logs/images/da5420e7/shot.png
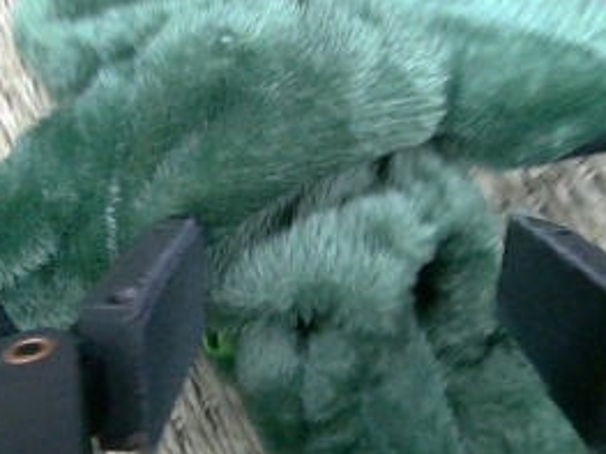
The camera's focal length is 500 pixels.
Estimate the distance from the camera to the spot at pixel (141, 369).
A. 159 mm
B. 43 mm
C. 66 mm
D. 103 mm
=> C
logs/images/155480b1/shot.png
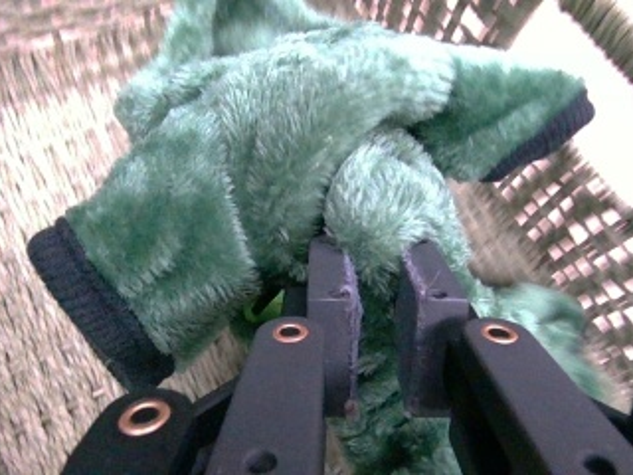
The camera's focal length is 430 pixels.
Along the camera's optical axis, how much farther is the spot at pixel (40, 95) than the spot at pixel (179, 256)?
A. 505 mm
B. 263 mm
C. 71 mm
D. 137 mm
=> D
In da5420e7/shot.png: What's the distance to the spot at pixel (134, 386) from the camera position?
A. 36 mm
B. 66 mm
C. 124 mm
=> B
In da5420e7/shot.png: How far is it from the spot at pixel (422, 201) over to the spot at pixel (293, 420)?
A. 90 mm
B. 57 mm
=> B
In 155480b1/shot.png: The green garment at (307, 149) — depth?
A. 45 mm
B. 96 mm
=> B
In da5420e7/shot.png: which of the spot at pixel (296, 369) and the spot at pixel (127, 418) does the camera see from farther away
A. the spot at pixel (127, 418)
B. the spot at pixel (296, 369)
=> B
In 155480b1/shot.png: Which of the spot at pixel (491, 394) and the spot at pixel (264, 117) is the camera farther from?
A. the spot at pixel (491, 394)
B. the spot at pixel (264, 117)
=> B
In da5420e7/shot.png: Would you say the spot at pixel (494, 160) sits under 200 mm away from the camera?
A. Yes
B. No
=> A
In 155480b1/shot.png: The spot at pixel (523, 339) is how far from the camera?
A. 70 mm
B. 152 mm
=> A
